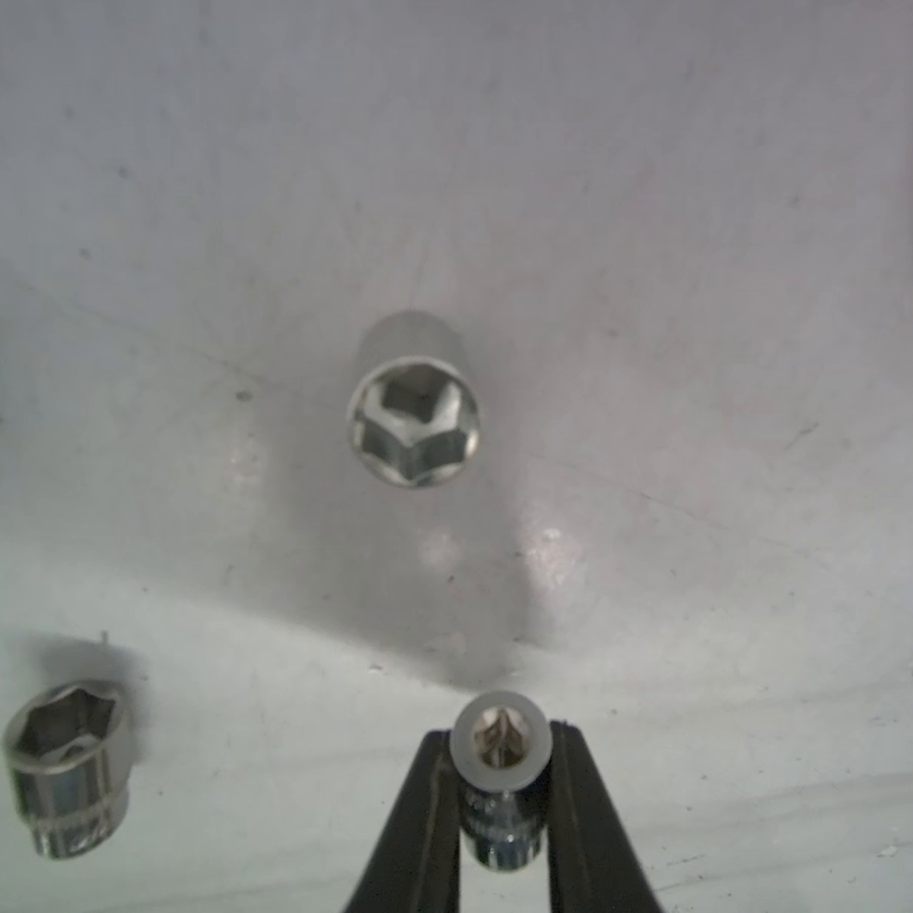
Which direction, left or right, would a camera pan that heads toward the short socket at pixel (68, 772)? left
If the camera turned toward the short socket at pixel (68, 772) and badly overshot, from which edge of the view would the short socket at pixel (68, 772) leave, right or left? right
